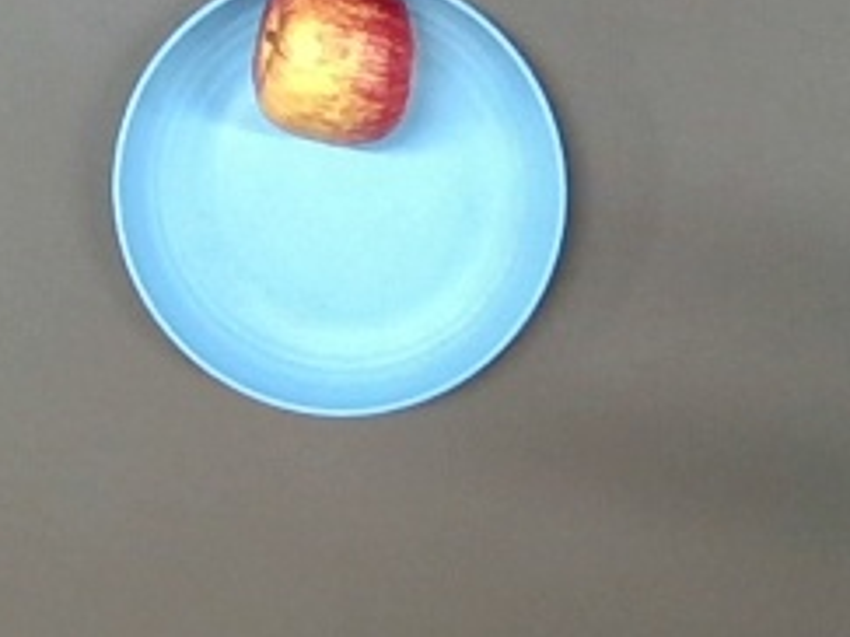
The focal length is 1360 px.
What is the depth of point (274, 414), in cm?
64.7
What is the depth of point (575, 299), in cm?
63.2
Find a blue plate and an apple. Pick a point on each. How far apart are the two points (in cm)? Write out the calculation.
Blue plate: at (330, 278), depth ≈ 62.9 cm
Apple: at (330, 61), depth ≈ 55.2 cm
Difference in the image plane ≈ 8.9 cm
Depth difference = 62.9 - 55.2 = 7.7 cm
Straight-line distance = √(difference in the image plane² + depth difference²) = √(8.9² + 7.7²) = 11.8 cm
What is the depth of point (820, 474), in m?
0.641
